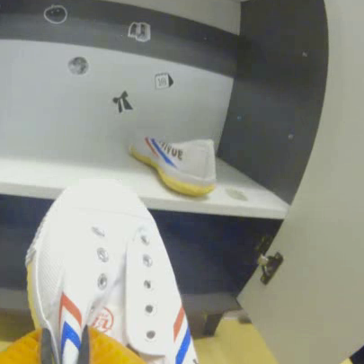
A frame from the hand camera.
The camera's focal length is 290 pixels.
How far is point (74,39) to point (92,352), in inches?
20.8 inches
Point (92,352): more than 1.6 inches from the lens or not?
yes
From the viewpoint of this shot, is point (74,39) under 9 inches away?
no
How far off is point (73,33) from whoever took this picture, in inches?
17.1 inches
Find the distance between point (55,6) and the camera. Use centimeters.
39.6 centimeters
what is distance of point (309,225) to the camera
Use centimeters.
39.6 centimeters
